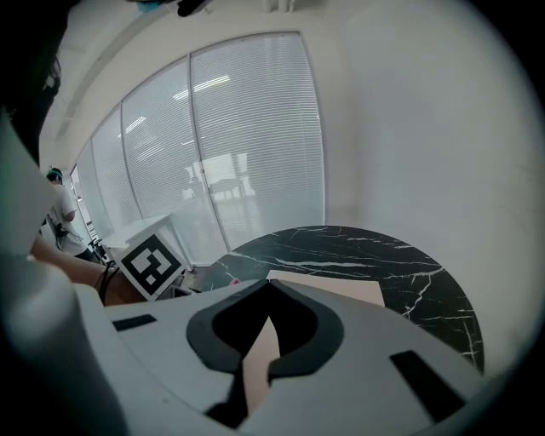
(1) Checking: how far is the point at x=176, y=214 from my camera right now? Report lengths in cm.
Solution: 124 centimeters
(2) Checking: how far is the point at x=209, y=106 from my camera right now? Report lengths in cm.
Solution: 86 centimeters
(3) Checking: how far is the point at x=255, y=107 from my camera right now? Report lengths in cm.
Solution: 89 centimeters
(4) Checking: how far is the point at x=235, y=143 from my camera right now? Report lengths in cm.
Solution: 100 centimeters
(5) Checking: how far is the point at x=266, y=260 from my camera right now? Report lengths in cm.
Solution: 42 centimeters
